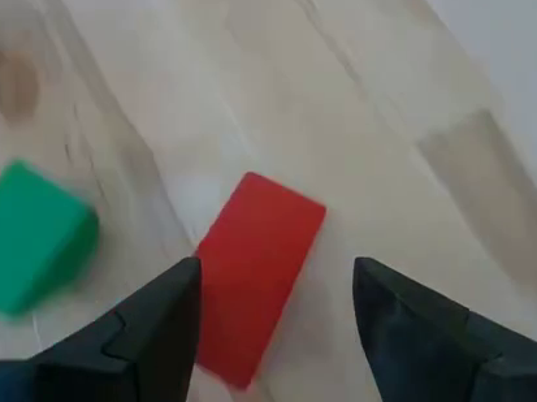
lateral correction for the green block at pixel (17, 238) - left
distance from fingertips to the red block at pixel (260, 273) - 1.9cm
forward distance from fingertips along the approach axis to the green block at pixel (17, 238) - 0.9cm
